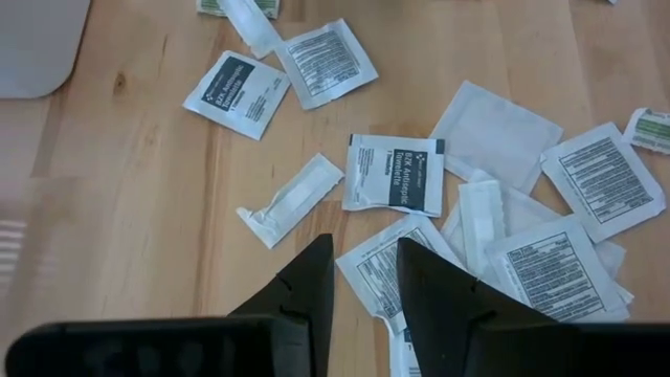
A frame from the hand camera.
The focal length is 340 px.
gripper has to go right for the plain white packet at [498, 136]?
Yes.
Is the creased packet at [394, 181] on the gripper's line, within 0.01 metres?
No.
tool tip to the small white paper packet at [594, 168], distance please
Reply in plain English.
The distance separating the small white paper packet at [594, 168] from the fingertips is 0.162 metres.
